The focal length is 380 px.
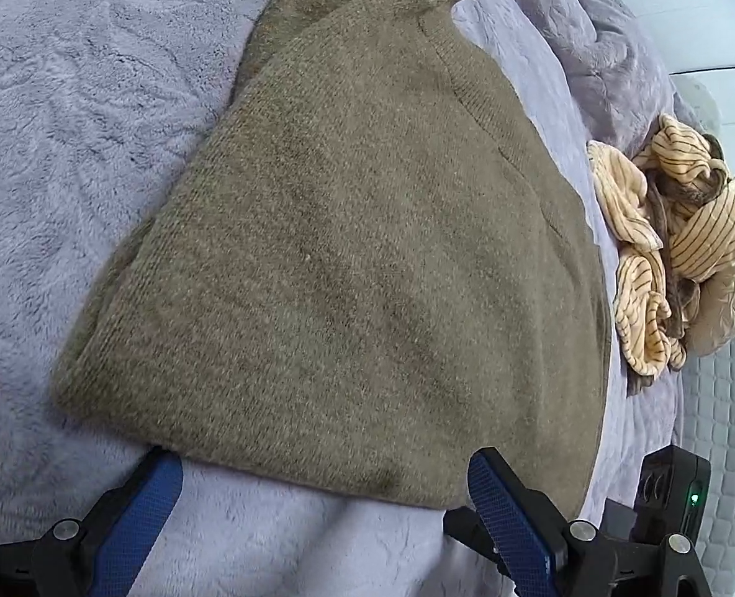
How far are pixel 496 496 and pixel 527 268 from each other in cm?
16.6

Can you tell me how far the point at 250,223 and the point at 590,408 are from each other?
0.351 meters

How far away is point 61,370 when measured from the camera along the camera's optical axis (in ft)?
0.237

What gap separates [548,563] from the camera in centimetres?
6.1

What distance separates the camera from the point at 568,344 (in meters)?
0.283

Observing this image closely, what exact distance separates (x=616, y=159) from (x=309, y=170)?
2.216 ft

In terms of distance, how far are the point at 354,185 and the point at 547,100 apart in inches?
13.09

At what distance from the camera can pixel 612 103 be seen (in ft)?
1.689

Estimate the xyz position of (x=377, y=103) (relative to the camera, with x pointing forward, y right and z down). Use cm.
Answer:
(15.3, 0.6, -8.6)

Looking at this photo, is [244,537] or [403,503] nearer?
[244,537]

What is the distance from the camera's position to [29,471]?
61mm

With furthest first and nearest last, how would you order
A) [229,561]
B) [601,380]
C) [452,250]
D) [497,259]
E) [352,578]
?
1. [601,380]
2. [497,259]
3. [452,250]
4. [352,578]
5. [229,561]

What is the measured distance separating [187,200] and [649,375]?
2.488 ft

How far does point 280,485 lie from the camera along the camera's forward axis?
0.115 meters

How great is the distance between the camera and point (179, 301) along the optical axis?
0.293ft

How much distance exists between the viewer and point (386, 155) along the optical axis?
0.151 metres

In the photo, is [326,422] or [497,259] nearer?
[326,422]

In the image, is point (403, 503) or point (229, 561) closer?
point (229, 561)

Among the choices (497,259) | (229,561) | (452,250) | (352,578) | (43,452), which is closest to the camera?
(43,452)

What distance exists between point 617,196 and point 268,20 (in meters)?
0.645

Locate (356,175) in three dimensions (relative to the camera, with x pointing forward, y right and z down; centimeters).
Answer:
(13.6, -0.3, -4.5)

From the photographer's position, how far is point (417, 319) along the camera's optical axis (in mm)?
153

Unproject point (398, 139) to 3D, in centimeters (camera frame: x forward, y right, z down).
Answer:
(16.0, 1.5, -7.1)
